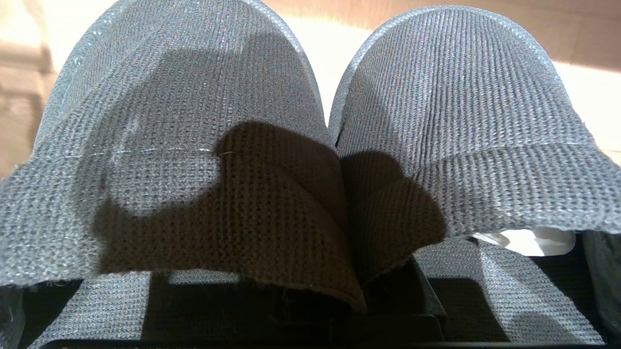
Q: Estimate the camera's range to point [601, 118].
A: 0.480m.
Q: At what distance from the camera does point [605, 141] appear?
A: 0.486m.
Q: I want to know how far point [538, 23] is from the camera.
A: 0.452m.
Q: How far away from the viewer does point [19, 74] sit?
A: 0.464m.
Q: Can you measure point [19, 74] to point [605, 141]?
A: 0.910m.
